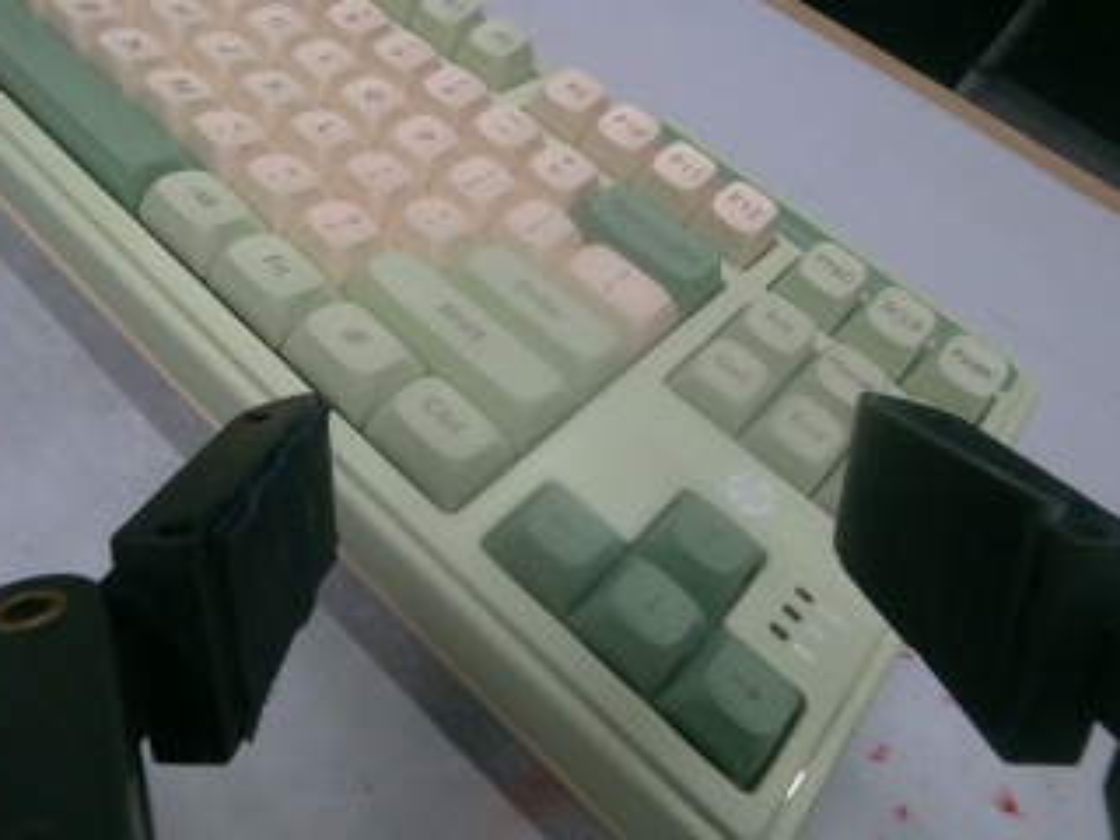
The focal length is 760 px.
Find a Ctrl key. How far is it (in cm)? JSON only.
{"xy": [428, 428], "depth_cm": 13.4}
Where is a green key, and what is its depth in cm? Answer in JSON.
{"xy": [78, 106], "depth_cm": 16.3}
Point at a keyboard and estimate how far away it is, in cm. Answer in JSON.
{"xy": [355, 201], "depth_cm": 17.1}
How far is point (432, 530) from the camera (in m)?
0.130
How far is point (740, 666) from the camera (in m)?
0.120
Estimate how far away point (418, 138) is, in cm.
18.4
